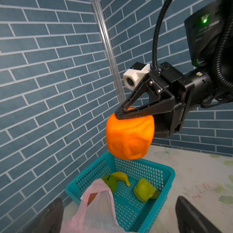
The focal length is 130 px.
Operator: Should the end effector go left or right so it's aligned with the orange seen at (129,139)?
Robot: Should be right.
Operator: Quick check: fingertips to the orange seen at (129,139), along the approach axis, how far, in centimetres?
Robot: 8.7 centimetres along the approach axis.
